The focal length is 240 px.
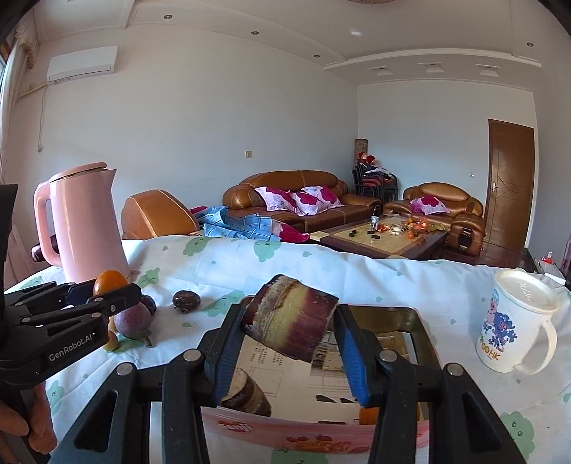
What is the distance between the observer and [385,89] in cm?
372.2

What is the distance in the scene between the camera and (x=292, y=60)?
9.865 ft

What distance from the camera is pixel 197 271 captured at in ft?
1.228

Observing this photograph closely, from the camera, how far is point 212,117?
2.484 meters

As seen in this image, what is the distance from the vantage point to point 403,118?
3.627 metres

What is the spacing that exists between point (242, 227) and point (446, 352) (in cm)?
140.2

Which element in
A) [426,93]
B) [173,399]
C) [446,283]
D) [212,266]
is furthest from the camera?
[426,93]

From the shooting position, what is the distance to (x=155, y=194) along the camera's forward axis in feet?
4.461

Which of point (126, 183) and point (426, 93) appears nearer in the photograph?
point (126, 183)

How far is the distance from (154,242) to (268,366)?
14.04 inches

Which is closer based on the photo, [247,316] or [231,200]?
[247,316]

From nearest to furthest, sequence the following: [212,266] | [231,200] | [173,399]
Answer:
[173,399] < [212,266] < [231,200]

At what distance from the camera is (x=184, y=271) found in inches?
14.87

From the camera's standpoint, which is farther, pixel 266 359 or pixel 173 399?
pixel 266 359

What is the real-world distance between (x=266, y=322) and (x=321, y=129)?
4.051m

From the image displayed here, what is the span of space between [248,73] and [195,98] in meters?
0.859

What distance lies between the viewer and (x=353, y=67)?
10.781ft

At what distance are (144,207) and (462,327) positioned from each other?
1.498 meters

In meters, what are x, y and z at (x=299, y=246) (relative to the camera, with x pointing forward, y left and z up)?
(0.366, -0.022, -0.023)

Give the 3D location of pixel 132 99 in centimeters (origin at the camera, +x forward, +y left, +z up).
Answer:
(181.8, 160.4, 143.9)

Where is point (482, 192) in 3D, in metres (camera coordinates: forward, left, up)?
(2.860, -3.242, 0.725)

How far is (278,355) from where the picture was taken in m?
0.226

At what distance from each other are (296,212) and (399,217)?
1.164m
